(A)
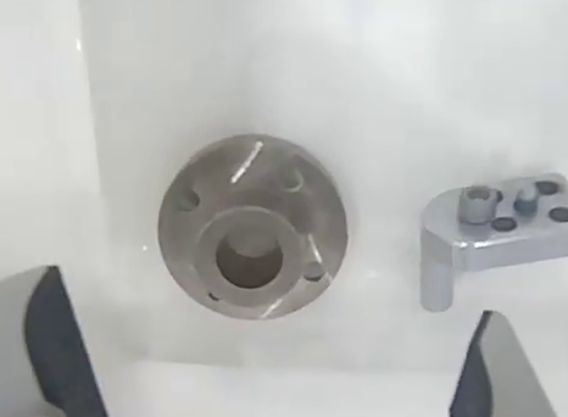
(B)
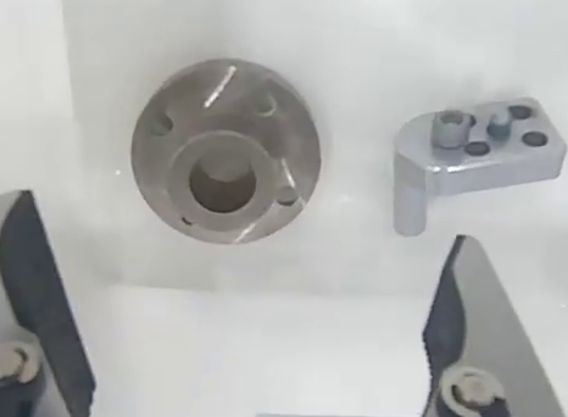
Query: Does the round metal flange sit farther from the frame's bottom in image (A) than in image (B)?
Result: no
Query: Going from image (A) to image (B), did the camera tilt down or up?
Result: down
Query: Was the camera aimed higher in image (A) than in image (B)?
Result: yes
